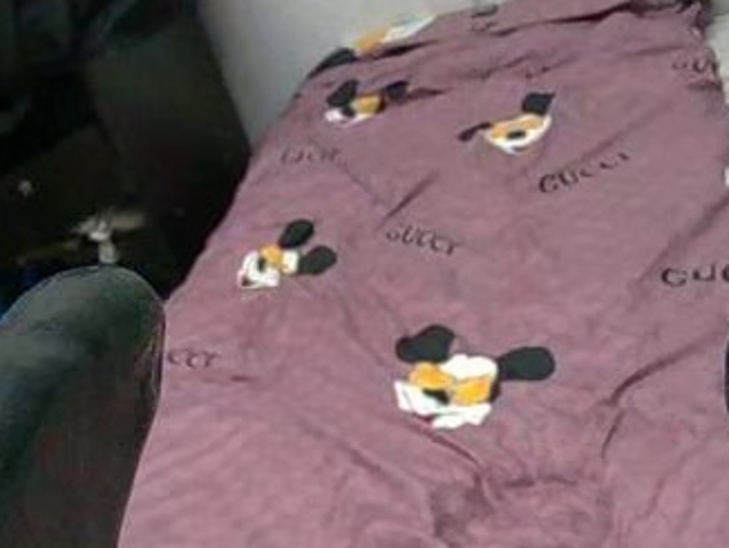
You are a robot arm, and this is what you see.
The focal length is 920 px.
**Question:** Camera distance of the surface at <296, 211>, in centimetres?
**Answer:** Depth: 107.8 centimetres.

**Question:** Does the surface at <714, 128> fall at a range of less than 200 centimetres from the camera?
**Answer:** Yes.

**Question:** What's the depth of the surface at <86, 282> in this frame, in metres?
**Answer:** Estimated at 0.095 metres.

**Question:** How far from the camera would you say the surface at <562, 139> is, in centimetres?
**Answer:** About 101.4 centimetres from the camera.

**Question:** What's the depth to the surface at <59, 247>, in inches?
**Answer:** About 51.5 inches.

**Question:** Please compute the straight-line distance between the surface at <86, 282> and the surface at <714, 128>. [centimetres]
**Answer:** 93.5 centimetres

